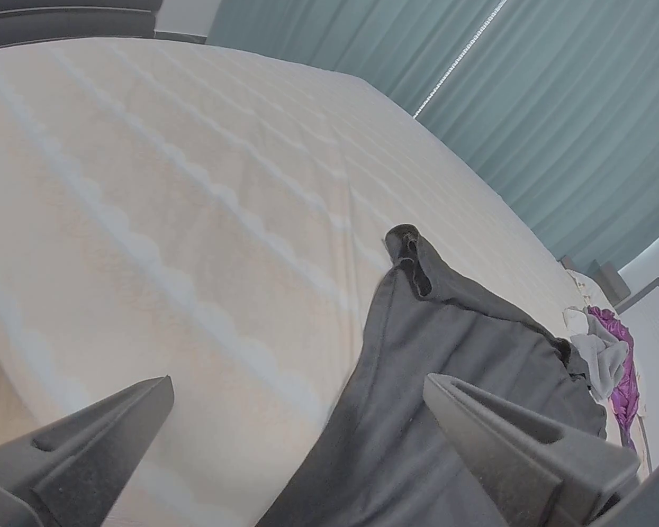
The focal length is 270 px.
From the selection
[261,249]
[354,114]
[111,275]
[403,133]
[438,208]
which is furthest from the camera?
[403,133]

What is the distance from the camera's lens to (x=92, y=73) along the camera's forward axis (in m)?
0.182

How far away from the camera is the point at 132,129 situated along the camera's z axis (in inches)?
6.87

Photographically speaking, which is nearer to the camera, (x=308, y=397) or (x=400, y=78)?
(x=308, y=397)

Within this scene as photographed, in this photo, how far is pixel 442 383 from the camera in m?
0.089

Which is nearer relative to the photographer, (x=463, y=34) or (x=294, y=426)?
(x=294, y=426)

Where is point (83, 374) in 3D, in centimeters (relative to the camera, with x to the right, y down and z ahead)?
(-10.6, 5.1, 8.8)

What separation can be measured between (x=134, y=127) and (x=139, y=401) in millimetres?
218

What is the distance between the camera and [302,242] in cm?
21.1

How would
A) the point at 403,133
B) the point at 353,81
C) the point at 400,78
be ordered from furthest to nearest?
the point at 400,78 → the point at 353,81 → the point at 403,133

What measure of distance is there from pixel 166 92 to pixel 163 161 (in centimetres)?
13.3

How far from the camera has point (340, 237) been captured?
0.242m

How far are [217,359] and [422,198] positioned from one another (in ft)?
1.360

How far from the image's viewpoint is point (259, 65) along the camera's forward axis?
18.25 inches

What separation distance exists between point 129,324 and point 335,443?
0.390ft

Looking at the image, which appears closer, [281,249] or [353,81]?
[281,249]

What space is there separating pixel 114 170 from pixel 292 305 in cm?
15.3

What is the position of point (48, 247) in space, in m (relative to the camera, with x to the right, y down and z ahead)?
(-0.145, -0.006, 0.100)

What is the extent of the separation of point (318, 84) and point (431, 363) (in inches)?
26.47

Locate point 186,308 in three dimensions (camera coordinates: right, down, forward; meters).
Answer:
(-0.074, 0.024, 0.130)

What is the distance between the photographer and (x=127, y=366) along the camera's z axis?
0.329ft

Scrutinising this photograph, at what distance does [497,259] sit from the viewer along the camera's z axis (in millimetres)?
499

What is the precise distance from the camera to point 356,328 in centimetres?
19.0
